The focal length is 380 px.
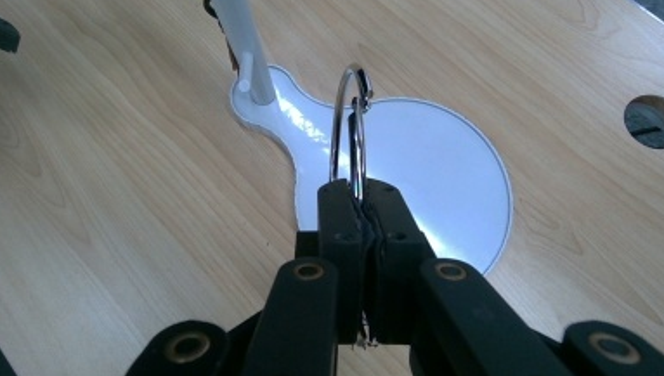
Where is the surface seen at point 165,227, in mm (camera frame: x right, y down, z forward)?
(-137, 33, 307)

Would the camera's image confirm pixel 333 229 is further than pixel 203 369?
Yes

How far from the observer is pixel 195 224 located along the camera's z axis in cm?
30.7

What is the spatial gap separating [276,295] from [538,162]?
312 millimetres

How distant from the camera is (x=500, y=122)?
0.325 m

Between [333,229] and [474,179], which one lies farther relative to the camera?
[474,179]

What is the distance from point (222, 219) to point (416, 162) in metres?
0.165

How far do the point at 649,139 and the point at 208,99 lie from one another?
0.380 m

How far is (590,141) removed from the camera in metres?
0.319

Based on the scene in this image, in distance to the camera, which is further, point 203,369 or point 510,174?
point 510,174

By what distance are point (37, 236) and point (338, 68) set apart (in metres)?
0.295

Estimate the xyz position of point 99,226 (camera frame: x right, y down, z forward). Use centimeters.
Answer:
(-19.4, 3.2, 30.8)

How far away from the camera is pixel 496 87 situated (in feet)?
1.093

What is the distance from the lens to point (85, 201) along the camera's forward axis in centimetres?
31.4

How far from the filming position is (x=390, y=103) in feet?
1.045

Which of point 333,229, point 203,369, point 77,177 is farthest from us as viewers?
point 77,177

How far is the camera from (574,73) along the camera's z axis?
0.335 metres

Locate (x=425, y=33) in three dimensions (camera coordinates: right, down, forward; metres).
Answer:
(0.086, -0.142, 0.348)

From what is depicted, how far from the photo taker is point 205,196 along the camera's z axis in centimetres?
31.3

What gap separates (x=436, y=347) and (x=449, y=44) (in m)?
0.331

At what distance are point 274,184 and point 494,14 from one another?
25.7 centimetres

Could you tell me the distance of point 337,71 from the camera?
0.340 meters

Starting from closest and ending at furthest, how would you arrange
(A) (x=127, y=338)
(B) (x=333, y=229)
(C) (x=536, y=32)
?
(B) (x=333, y=229) → (A) (x=127, y=338) → (C) (x=536, y=32)
